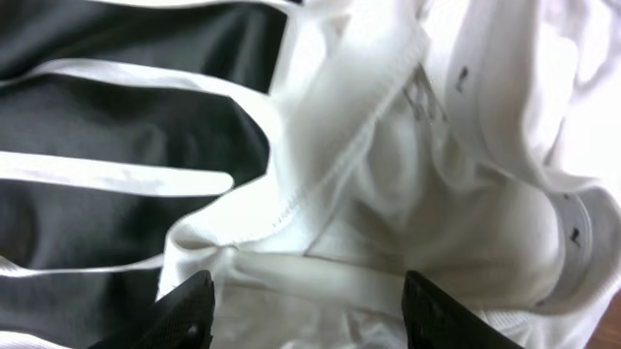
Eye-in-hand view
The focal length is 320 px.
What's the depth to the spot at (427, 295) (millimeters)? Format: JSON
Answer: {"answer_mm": 77}
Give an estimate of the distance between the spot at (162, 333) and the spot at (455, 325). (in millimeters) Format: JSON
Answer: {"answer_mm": 60}
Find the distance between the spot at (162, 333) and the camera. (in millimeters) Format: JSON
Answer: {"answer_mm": 64}
